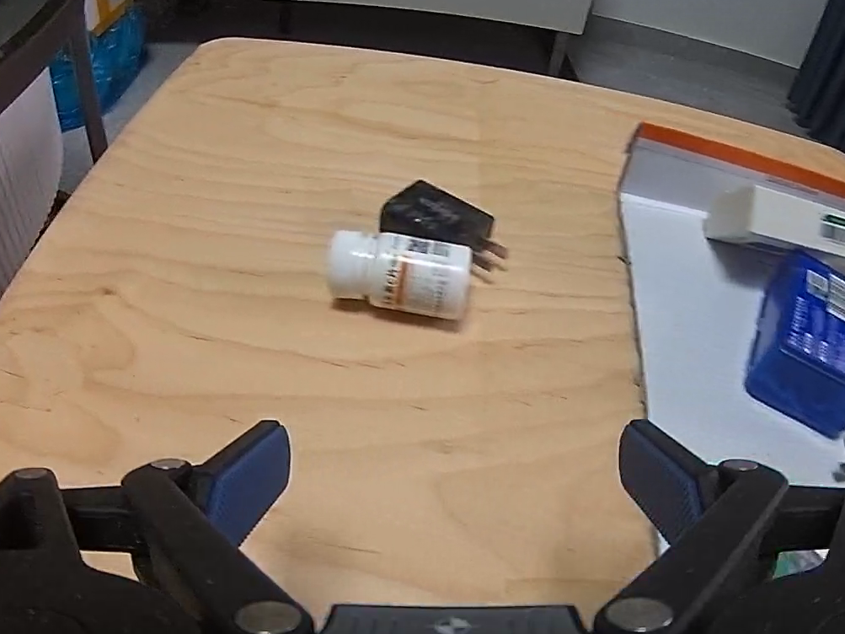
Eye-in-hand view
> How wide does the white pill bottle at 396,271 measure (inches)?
roughly 1.2 inches
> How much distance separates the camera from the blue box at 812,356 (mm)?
Somewhere near 245 millimetres.
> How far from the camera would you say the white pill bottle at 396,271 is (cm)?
25.4 centimetres, roughly.
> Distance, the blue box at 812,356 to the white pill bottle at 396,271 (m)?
Just about 0.186 metres.
